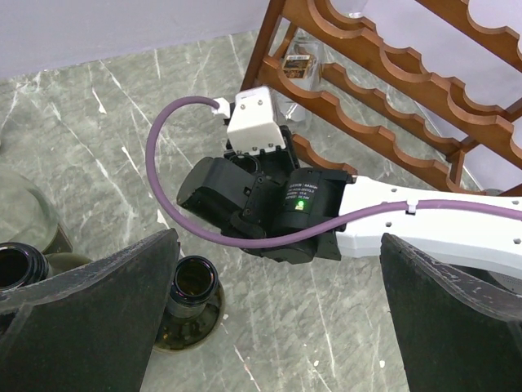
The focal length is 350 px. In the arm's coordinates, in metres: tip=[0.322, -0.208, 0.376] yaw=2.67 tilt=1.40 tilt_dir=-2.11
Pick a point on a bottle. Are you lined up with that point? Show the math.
Bottle: at (11, 265)
Spot straight below the gripper: (190, 338)
Offset right in the image ≈ -0.117 m
Offset up in the image ≈ -0.004 m
Image right, in the arm's axes = (cos(yaw), sin(yaw)) = (cos(2.67), sin(2.67)) = (-0.891, 0.454)
Image up, in the arm's axes = (-sin(yaw), cos(yaw)) = (-0.454, -0.891)
Move = offset right × image right + offset up × image up = -0.117 × (-0.891, 0.454) + (-0.004) × (-0.454, -0.891) = (0.106, -0.050) m
Target = tip + move = (0.322, -0.208) + (0.106, -0.050) = (0.428, -0.258) m
Distance to move = √(0.106² + (-0.050)²) = 0.117 m
Lined up (within 0.02 m)? 0.117 ≥ 0.02, so no
